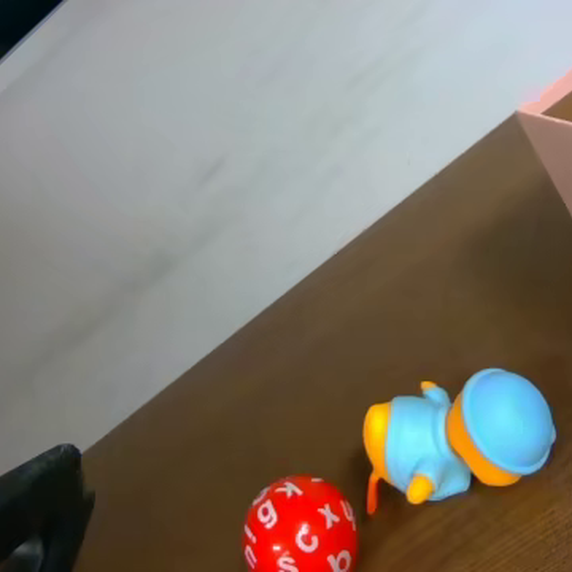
vertical distance from gripper axis to the red ball at (299, 521) (tool frame) (centimetres)? Roughly is fine. -> down: 15 cm
Sideways distance, fingertips to the blue-orange duck toy at (437, 439) (centimetres)? Roughly is fine. -> right: 5 cm
Which way must you shift to be aligned with the red ball at (299, 521): left or right? -> left
Along the tool's pointing axis, how far past the tip is the blue-orange duck toy at (437, 439) (centimetres)? Roughly is fine. -> 14 cm
Looking down the gripper's axis, how far ahead of the tips is the red ball at (299, 521) (centimetres)? Roughly is fine. -> 11 cm
